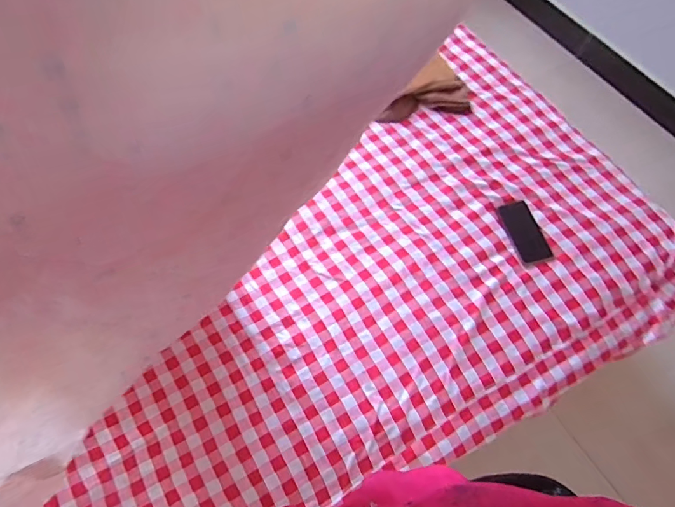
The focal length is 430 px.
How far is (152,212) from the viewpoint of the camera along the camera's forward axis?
280 millimetres

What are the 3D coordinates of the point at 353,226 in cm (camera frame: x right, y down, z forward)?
(3.5, -6.4, 106.0)

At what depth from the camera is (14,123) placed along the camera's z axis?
0.172 metres

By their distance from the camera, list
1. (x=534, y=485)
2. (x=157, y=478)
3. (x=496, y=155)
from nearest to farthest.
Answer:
(x=534, y=485), (x=157, y=478), (x=496, y=155)

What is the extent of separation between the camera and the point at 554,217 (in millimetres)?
1065

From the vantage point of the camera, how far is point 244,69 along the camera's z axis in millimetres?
211

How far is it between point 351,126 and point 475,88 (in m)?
1.048

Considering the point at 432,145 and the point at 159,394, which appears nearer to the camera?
the point at 159,394

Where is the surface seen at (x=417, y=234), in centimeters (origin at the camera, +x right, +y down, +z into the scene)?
(18.7, -4.2, 104.2)

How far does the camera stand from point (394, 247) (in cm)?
103.2

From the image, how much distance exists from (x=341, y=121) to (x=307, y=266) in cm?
70.6

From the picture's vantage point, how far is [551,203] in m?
1.081

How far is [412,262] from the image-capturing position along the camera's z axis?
1008 mm

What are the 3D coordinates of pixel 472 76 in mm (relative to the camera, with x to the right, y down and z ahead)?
(377, -497, 1286)

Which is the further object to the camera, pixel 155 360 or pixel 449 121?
pixel 449 121

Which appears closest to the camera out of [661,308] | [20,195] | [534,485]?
[20,195]

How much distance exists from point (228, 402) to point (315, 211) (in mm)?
492

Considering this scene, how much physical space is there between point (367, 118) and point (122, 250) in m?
0.210

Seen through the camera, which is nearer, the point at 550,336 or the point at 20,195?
the point at 20,195

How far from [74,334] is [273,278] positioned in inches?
24.10

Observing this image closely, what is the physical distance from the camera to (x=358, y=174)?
3.713 feet

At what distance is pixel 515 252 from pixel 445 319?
0.244 m

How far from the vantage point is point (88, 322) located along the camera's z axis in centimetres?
38.1
